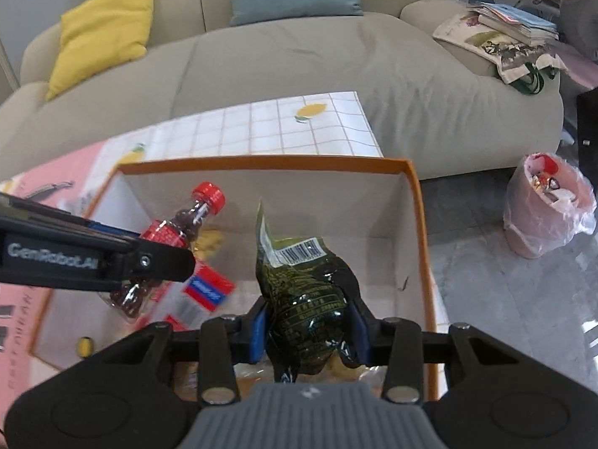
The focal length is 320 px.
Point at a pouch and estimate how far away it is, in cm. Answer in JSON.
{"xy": [308, 308], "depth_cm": 12.7}
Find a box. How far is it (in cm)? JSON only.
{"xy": [417, 216], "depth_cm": 22.3}
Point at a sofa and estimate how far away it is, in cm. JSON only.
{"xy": [317, 69], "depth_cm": 60.2}
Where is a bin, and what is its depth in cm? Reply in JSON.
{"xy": [547, 216], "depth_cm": 57.5}
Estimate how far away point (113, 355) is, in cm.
6.4
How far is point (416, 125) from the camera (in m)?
0.640
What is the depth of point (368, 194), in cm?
28.5
